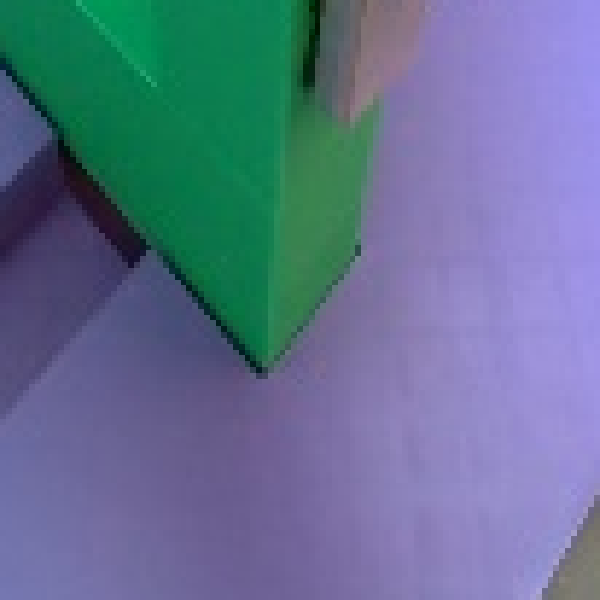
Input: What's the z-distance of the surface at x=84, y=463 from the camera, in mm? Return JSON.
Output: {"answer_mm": 191}
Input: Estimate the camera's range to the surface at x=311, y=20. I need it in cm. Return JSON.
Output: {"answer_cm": 13.1}
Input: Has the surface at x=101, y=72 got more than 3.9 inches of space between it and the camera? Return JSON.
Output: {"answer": true}
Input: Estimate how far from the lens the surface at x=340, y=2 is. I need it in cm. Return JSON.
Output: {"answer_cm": 12.3}
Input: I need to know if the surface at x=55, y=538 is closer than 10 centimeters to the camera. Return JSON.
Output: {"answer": false}
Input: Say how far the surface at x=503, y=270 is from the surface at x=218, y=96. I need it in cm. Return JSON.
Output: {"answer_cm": 8.9}
